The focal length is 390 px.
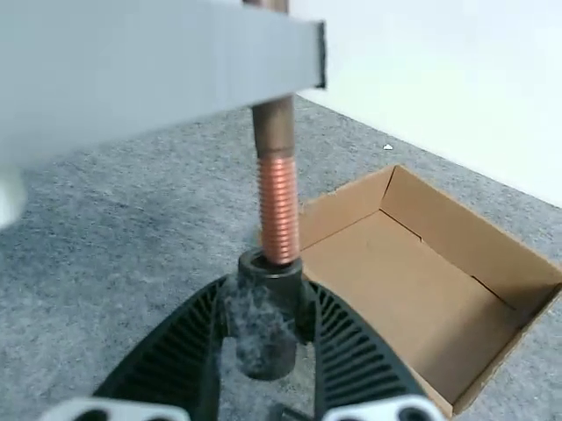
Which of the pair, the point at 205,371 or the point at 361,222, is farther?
the point at 361,222

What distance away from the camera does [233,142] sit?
1.428ft

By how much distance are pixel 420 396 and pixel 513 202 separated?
0.395 metres

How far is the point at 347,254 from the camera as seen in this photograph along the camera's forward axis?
32.2cm

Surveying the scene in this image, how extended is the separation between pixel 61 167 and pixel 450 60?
394 millimetres

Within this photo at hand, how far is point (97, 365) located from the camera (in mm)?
230

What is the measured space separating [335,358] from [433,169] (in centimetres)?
38.8

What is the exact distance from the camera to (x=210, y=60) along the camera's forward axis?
2.41 inches

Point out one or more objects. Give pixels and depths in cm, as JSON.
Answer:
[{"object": "box", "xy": [421, 280], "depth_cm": 31.3}, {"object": "dark sleeve", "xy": [264, 325], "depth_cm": 10.5}]

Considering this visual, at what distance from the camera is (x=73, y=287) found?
267mm

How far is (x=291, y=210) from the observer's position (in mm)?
100

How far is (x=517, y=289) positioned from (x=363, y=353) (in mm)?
253

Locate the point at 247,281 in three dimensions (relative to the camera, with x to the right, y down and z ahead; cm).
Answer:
(-1.2, 1.9, 10.5)

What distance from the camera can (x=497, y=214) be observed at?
0.393m

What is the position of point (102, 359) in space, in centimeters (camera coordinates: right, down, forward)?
(-11.1, 8.7, 23.3)

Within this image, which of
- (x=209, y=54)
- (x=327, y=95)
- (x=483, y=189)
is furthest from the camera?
(x=327, y=95)

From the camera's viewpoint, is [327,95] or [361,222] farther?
[327,95]

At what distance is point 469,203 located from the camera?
39.9cm
